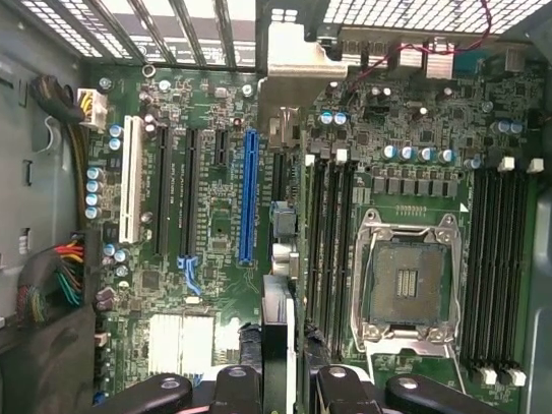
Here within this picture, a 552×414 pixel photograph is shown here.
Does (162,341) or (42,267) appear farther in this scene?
(162,341)

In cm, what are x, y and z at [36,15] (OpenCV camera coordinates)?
(-12.4, -9.9, 20.2)

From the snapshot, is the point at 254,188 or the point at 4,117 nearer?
the point at 4,117

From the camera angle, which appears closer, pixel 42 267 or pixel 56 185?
pixel 42 267

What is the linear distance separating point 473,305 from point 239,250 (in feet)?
0.561

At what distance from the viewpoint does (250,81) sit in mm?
283

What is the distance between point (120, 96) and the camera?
27.7 centimetres

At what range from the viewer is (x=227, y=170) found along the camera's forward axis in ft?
0.925

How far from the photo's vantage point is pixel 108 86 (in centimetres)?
27.6

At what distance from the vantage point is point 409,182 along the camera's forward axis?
282 millimetres

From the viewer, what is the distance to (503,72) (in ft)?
0.888

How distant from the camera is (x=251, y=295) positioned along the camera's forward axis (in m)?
0.284

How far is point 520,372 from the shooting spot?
27.9 cm

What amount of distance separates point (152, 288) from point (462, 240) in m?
0.223

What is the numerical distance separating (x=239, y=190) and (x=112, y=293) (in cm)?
11.6

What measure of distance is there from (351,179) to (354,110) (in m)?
0.049

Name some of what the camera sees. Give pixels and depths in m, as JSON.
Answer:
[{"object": "motherboard", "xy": [207, 222], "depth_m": 0.282}, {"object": "CPU socket", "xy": [410, 283], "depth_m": 0.288}]

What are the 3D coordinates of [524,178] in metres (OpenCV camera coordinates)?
(0.175, -0.020, 0.289)
